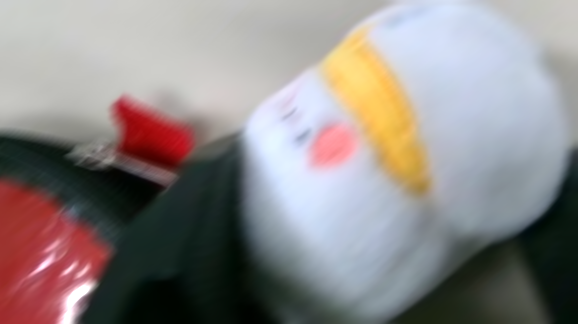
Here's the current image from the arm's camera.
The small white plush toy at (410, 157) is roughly 0.041 m across.
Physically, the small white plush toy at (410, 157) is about 0.060 m in length.
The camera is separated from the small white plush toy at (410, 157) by 0.068 m.
